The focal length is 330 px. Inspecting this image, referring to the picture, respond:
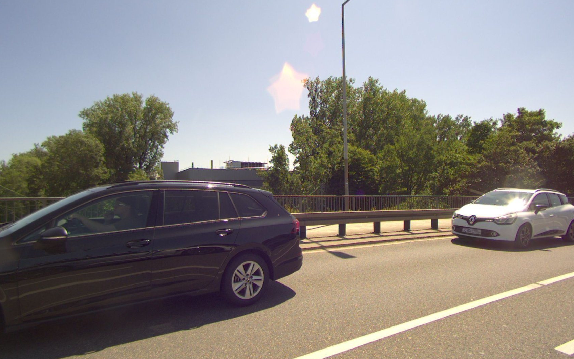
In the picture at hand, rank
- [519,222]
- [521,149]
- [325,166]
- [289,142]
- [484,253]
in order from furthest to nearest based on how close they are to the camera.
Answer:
1. [325,166]
2. [289,142]
3. [521,149]
4. [519,222]
5. [484,253]

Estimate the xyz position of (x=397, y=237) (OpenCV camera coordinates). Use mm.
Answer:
(2996, 1513, 9197)

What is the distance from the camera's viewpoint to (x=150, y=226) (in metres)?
3.71

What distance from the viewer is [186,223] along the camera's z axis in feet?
12.0

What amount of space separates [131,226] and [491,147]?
3098 centimetres

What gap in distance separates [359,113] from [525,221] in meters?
61.7

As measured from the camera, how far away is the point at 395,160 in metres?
45.7

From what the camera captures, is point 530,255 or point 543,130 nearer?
point 530,255

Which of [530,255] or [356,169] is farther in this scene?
[356,169]

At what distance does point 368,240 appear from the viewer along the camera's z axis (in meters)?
8.64

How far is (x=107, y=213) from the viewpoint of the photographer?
357cm

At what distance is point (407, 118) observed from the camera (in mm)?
68915

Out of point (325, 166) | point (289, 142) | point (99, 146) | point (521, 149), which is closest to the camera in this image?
point (521, 149)

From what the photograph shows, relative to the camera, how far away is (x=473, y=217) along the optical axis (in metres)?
9.18

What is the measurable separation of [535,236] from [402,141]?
1517 inches

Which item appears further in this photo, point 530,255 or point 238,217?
point 530,255

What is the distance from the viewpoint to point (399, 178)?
5369cm

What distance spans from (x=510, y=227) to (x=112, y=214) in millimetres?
9070

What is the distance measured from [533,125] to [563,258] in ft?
94.0

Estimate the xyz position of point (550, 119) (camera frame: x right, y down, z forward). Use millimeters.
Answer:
(24251, -5320, 31610)

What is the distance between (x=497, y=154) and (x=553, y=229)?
20971 millimetres

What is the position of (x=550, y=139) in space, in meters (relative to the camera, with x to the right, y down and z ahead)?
(20.81, -3.05, 27.14)

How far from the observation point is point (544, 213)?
9.20m
